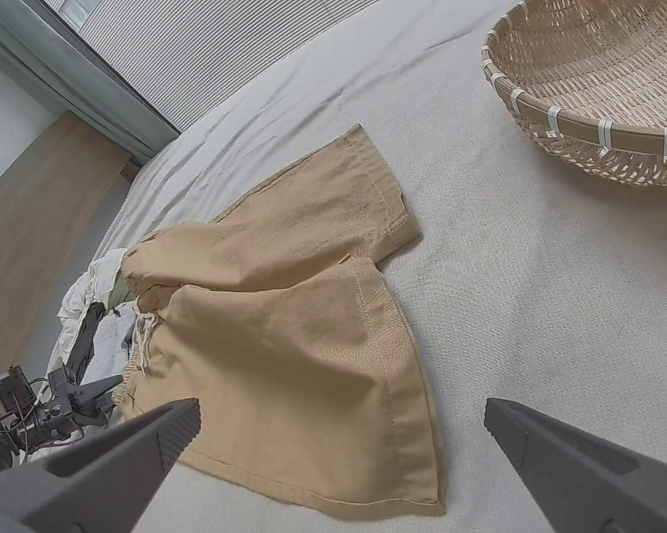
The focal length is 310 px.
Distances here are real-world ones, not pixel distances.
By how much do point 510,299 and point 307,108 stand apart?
1.632 feet

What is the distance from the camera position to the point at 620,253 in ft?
0.494

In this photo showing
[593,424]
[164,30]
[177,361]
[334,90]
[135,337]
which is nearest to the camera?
[593,424]

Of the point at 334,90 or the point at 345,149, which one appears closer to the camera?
the point at 345,149

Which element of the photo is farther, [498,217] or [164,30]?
[164,30]

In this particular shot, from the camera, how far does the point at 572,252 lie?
0.559ft

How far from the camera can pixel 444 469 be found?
0.156m

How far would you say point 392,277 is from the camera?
0.248 metres

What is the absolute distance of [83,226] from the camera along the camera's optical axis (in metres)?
0.996

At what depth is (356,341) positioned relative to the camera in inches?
6.99

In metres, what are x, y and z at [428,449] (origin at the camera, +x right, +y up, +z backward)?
(0.051, -0.100, -0.149)

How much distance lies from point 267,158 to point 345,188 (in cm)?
23.5

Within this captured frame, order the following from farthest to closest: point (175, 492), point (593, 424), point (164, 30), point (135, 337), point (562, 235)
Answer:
point (164, 30), point (135, 337), point (175, 492), point (562, 235), point (593, 424)

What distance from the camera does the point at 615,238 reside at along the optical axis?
0.512ft

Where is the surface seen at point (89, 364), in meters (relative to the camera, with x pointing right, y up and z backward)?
(-0.464, -0.192, -0.479)

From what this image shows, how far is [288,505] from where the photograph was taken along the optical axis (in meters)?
0.199

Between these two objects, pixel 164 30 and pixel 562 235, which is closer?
pixel 562 235

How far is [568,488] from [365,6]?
1353 mm

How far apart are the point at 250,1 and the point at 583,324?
1.354m

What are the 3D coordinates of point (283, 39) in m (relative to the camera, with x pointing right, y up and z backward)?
(-0.200, 0.889, -1.018)

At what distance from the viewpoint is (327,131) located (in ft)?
1.446

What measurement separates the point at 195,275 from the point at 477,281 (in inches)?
12.56

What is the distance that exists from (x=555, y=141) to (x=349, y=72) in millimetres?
471
